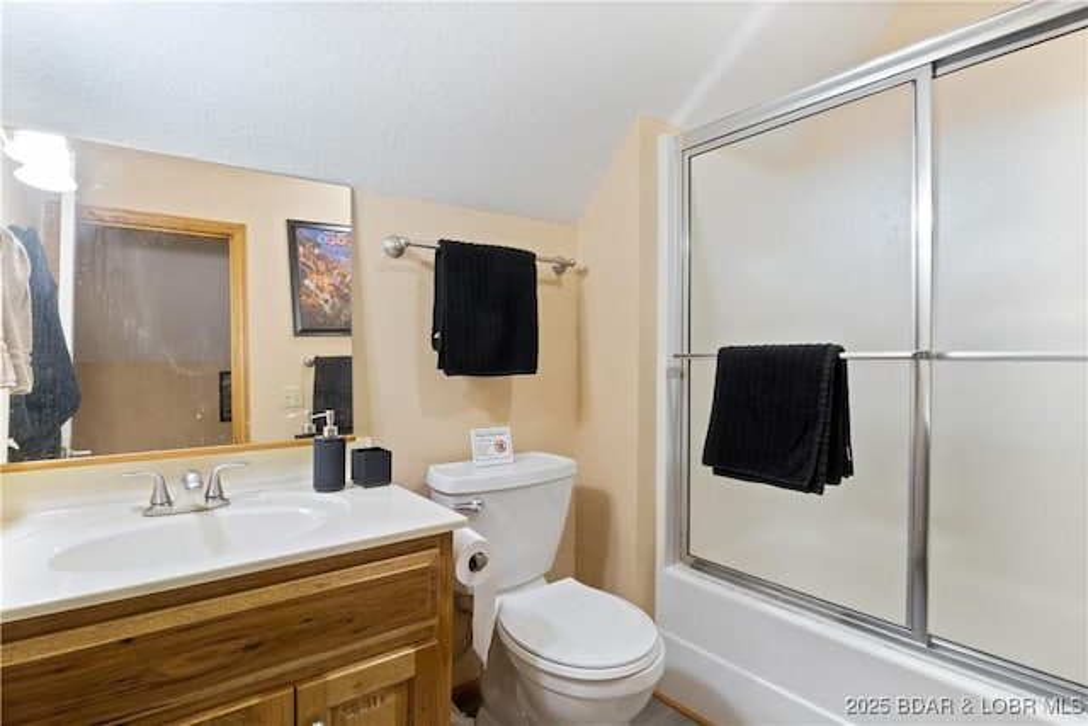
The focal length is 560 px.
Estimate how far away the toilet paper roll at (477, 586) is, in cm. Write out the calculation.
Edges: (471, 528), (481, 663)
Actual size: about 32.2 cm
Size in pixels = sqrt((481 - 471)^2 + (663 - 528)^2) = 135 px
Distance = focal length * actual size / size in pixels = 560 * 32.2 / 135 = 133.6 cm
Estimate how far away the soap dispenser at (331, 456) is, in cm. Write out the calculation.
Edges: (329, 409), (329, 492)
Actual size: about 20.9 cm
Size in pixels = 492 - 409 = 83 px
Distance = focal length * actual size / size in pixels = 560 * 20.9 / 83 = 141.0 cm
